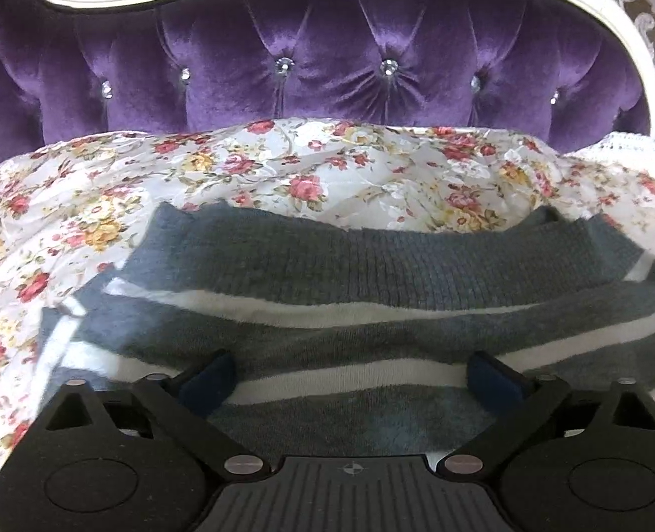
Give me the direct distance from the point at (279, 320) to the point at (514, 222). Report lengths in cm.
Around 17.1 cm, point to point.
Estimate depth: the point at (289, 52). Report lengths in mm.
Depth: 291 mm.
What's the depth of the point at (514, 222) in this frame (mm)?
It's about 225 mm away.
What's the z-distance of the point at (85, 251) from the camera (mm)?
That's 198 mm.
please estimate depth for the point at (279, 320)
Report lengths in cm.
The depth is 14.8 cm.
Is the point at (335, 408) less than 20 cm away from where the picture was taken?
yes
